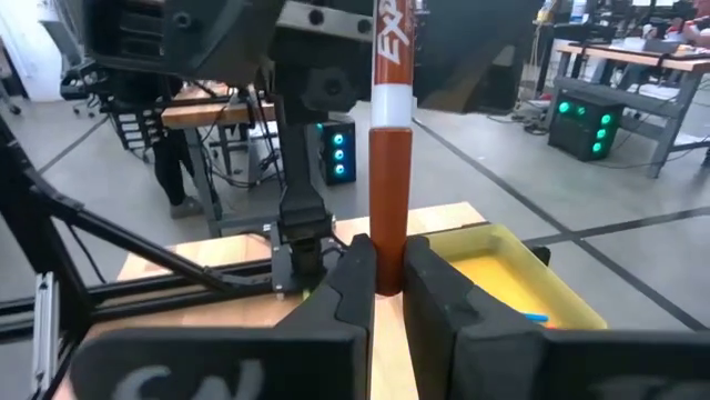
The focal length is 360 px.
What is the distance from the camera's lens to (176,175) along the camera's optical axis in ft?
6.866

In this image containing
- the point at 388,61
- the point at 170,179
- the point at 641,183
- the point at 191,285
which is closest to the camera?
the point at 388,61

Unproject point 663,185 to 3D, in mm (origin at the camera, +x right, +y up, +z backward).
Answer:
(2448, 98, -2807)

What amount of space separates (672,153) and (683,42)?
0.966 meters

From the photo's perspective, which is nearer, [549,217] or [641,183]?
[549,217]

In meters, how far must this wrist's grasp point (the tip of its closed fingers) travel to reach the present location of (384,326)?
0.469

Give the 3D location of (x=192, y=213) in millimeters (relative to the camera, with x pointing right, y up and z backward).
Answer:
(-1021, -104, -2275)

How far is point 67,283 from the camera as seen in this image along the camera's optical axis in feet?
1.682

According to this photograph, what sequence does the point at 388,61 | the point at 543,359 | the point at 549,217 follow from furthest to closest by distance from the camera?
the point at 549,217
the point at 388,61
the point at 543,359

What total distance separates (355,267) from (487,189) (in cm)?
291.6

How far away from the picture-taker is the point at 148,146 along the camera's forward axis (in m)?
1.717

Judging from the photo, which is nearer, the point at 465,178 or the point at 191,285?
the point at 191,285

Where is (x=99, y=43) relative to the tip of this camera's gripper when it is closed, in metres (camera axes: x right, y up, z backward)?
(-0.104, 0.075, -0.022)

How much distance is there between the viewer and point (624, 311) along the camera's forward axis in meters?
1.699

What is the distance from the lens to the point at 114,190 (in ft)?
8.556

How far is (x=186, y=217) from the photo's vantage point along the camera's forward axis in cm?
226.9

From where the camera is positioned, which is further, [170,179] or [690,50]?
[690,50]

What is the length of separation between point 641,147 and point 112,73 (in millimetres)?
4268

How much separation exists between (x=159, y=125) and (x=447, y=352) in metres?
1.882

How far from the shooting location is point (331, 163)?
2.682 m

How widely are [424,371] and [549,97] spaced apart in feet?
16.766

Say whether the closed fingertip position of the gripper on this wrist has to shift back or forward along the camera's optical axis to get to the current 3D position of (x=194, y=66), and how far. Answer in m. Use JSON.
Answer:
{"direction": "forward", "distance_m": 0.027}

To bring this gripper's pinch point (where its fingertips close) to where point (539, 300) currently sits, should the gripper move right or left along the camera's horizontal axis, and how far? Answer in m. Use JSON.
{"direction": "right", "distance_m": 0.284}

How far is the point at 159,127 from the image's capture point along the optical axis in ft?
5.480

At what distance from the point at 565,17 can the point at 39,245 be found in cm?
462.8

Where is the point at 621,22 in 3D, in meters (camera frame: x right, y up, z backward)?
(2.640, 1.716, -3.504)

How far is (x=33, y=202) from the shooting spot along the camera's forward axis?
45.4 cm
